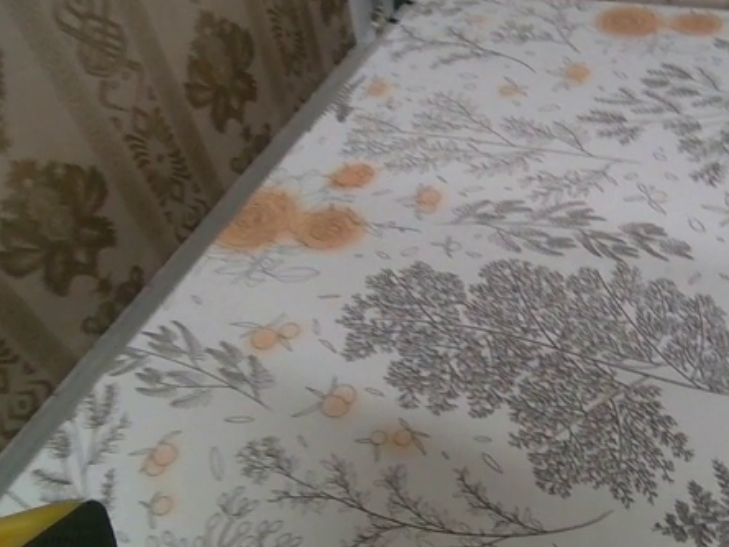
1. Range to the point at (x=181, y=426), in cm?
25.2 cm from the camera.
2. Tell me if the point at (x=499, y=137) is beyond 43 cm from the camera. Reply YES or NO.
NO
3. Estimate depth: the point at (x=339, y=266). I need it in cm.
Roughly 29.5 cm.
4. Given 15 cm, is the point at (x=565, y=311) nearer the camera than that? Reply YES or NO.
NO
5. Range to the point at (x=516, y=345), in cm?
Estimated at 24.9 cm.
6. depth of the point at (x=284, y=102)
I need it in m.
Its depth is about 0.463 m.
